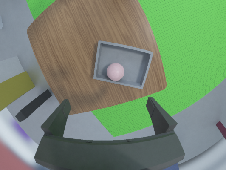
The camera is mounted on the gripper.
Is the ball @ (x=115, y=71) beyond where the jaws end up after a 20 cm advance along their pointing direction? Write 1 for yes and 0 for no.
0
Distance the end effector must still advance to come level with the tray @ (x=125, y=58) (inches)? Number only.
5.5
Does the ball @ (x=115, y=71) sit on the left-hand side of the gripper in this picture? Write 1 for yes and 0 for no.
0
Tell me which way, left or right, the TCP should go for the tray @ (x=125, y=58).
right
